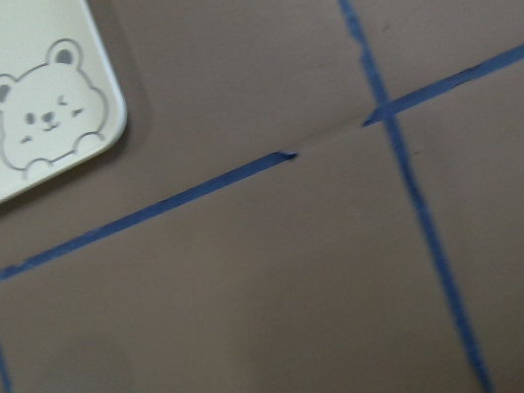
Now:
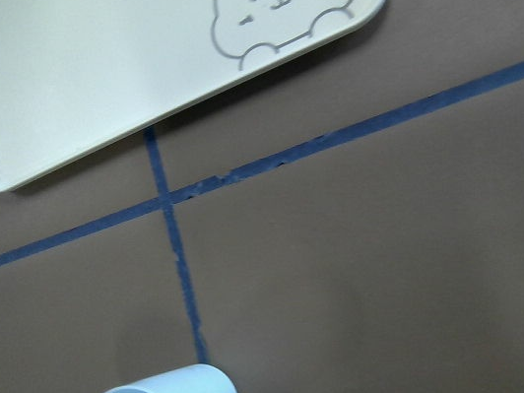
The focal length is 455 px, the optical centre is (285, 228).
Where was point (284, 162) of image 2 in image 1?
[64, 252]
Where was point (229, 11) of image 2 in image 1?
[12, 132]
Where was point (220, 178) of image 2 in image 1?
[17, 267]
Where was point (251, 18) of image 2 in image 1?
[30, 138]
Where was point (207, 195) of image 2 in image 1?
[8, 281]
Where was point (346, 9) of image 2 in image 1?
[98, 133]
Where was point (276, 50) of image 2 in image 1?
[50, 164]
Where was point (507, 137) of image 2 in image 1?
[216, 230]
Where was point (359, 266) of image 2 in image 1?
[125, 331]
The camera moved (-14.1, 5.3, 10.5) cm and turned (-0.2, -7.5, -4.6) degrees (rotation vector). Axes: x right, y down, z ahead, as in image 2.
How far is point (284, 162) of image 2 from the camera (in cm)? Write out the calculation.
Same point in image 1: (64, 252)
Lens distortion: small
Without the rotation = (64, 252) rotated by (0.2, 7.5, 4.6) degrees = (132, 235)
Disparity in x = 132 - 284 = -152 px
Pixels from centre = 132 - 285 = -153 px
Depth = (focal length * move right - pixels from centre * move ahead) / disparity = (455 * (-14.1) - (-153) * 10.5) / (-152) = (-6415.5 - (-1606.5)) / (-152) = -4809 / (-152) = 31.6 cm
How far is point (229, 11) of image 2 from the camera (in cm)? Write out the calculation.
Same point in image 1: (12, 132)
Lens distortion: small
Without the rotation = (12, 132) rotated by (0.2, 7.5, 4.6) degrees = (95, 119)
Disparity in x = 95 - 229 = -134 px
Pixels from centre = 95 - 285 = -190 px
Depth = (focal length * move right - pixels from centre * move ahead) / disparity = (455 * (-14.1) - (-190) * 10.5) / (-134) = (-6415.5 - (-1995)) / (-134) = -4420.5 / (-134) = 33.0 cm
